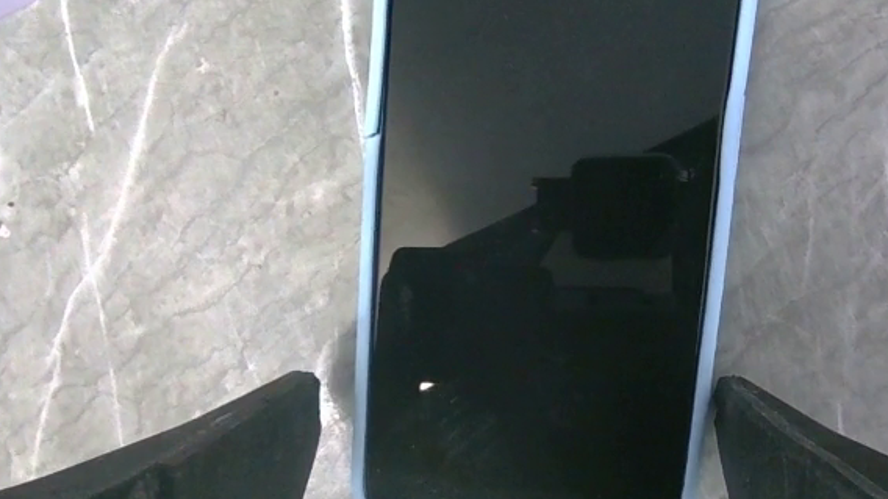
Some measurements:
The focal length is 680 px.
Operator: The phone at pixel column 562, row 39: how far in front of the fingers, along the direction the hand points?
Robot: Counting only the direction the gripper points, the phone at pixel column 562, row 39 is ahead of the jaw tips by 4.5 centimeters.
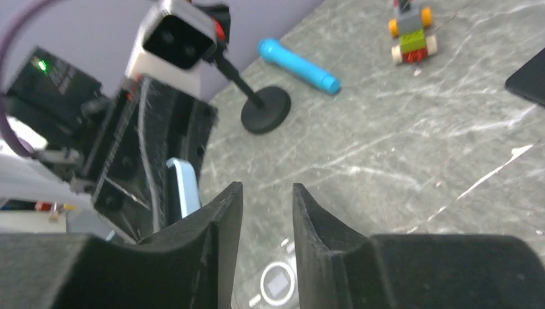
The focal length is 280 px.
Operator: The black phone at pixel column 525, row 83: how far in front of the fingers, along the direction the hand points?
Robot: Counting only the direction the gripper points, the black phone at pixel column 525, row 83 is ahead of the jaw tips by 20.3 centimeters.
